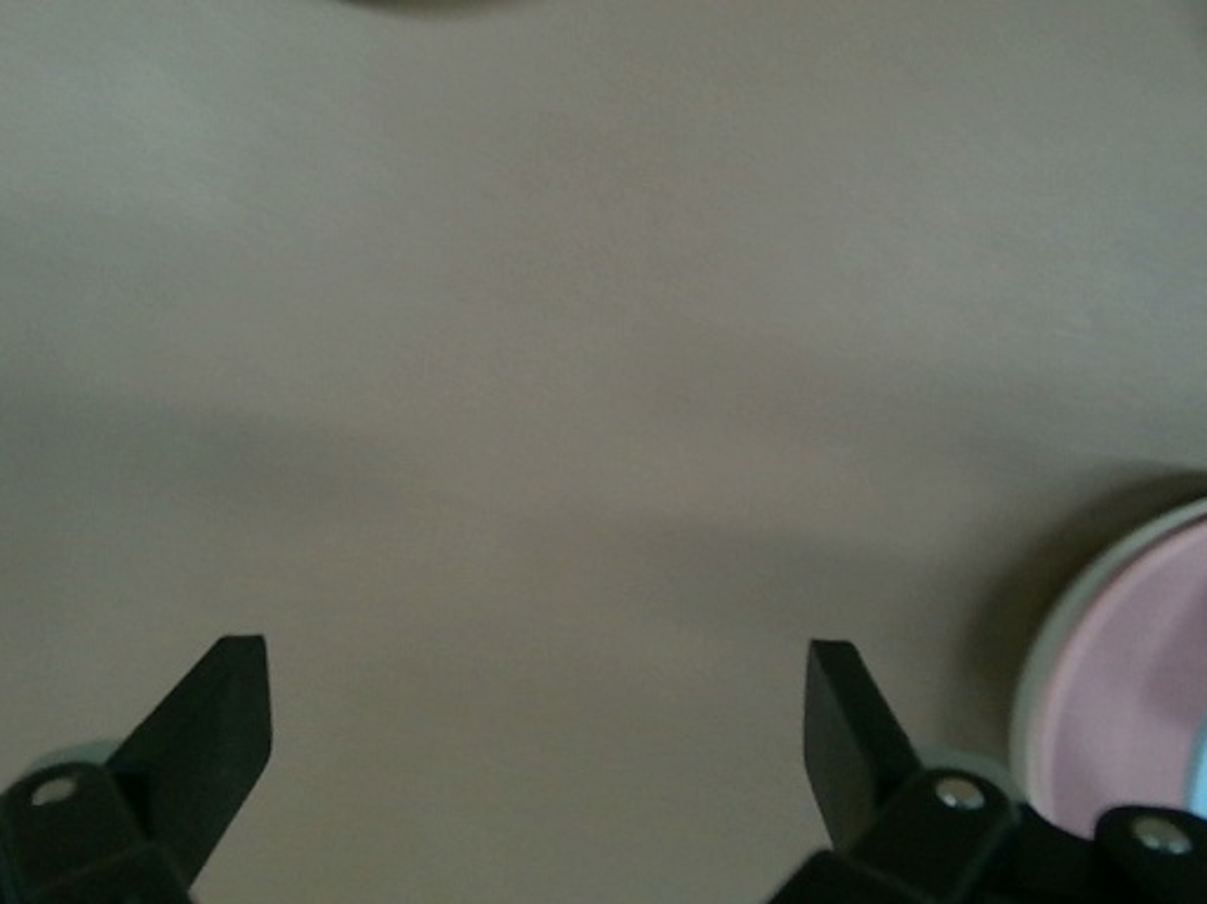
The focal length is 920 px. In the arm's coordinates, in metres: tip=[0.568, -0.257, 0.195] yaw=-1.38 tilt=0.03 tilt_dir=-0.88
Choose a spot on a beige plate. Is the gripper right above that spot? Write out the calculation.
Beige plate: pixel (1041, 653)
Where the gripper would land: (554, 470)
Error right in the image: about 0.194 m
Error up in the image: about -0.079 m
Image right, in the arm's axes = (cos(yaw), sin(yaw)) = (cos(-1.38), sin(-1.38)) = (0.190, -0.982)
Image up, in the arm's axes = (-sin(yaw), cos(yaw)) = (0.982, 0.190)
Move = error right * image right + error up * image up = 0.194 * (0.190, -0.982) + (-0.079) * (0.982, 0.190) = (-0.041, -0.206) m
Target = tip + move = (0.568, -0.257) + (-0.041, -0.206) = (0.527, -0.463) m
Length of the move = sqrt((-0.041)^2 + (-0.206)^2) = 0.210 m
Lined up (within 0.02 m)? 0.210 >= 0.02, so no
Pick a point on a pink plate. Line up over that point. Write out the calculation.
Pink plate: pixel (1172, 648)
Where the gripper would land: (554, 470)
Error right in the image: about 0.230 m
Error up in the image: about -0.068 m
Image right, in the arm's axes = (cos(yaw), sin(yaw)) = (cos(-1.38), sin(-1.38)) = (0.190, -0.982)
Image up, in the arm's axes = (-sin(yaw), cos(yaw)) = (0.982, 0.190)
Move = error right * image right + error up * image up = 0.230 * (0.190, -0.982) + (-0.068) * (0.982, 0.190) = (-0.023, -0.239) m
Target = tip + move = (0.568, -0.257) + (-0.023, -0.239) = (0.545, -0.496) m
Length of the move = sqrt((-0.023)^2 + (-0.239)^2) = 0.240 m
Already lined up (within 0.02 m)? 0.240 >= 0.02, so no
